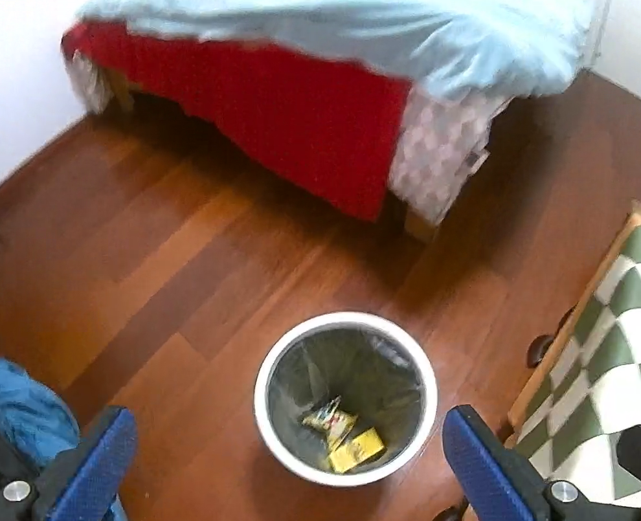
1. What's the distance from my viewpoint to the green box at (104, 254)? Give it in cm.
Not found
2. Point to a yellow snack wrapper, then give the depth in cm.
(327, 417), 72.0 centimetres
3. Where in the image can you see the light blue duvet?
(349, 4)
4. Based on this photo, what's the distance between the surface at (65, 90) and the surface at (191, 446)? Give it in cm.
151.4
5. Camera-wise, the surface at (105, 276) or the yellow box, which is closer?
yellow box
